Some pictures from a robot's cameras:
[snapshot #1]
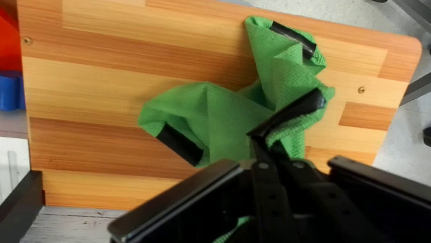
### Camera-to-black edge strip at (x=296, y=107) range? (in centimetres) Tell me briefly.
Its depth is about 16.3 cm.

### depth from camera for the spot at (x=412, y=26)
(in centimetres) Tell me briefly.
Estimated at 88.6 cm.

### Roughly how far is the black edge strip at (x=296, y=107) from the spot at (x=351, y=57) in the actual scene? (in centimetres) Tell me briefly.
Estimated: 17.5 cm.

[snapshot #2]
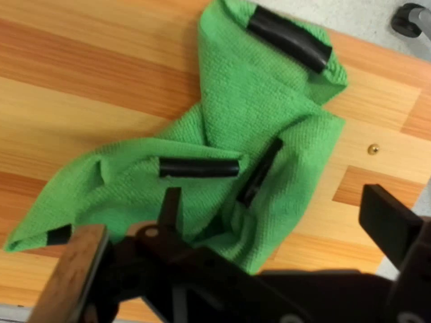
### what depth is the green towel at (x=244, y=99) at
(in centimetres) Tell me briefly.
19.7 cm, roughly.

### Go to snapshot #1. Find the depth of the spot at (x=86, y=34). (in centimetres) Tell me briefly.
The spot at (x=86, y=34) sits about 26.3 cm away.

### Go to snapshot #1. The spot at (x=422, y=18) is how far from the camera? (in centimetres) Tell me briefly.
76.3 cm from the camera.

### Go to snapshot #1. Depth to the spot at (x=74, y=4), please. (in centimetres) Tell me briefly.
About 25.2 cm.

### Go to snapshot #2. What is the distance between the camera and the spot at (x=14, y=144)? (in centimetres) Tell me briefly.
About 21.5 cm.

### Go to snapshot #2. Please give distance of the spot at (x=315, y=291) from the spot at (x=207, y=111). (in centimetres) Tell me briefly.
Straight line: 12.9 cm.

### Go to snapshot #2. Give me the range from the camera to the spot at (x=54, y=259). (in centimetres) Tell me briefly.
Approximately 24.7 cm.

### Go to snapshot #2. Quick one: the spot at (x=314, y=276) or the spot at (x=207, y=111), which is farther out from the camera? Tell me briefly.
It would be the spot at (x=207, y=111).

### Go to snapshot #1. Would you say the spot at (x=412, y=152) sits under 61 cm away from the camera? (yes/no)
no

